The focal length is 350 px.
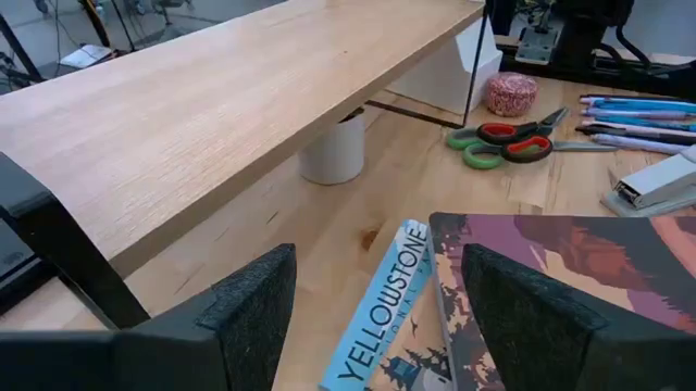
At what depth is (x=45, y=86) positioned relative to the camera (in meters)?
0.24

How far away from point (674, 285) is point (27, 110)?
1.425ft

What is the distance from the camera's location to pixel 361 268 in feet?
0.98

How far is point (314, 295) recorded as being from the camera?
28.0cm

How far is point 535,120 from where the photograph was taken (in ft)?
1.55

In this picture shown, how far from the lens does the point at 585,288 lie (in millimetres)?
235

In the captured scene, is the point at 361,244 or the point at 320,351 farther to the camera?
the point at 361,244

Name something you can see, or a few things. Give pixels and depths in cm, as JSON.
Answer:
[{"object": "white cup", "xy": [332, 150], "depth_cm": 35.3}]

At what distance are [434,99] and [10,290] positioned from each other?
0.50 m

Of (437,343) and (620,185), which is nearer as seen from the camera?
(437,343)

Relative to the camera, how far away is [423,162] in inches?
16.03

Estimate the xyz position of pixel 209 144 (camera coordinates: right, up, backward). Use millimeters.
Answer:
(-72, 28, -180)

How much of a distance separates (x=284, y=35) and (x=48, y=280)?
0.975ft

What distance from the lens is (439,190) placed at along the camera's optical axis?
0.37m

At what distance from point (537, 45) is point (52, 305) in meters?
0.70

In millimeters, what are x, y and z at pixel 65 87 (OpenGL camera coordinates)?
(-198, 78, -241)

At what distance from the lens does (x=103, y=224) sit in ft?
0.45
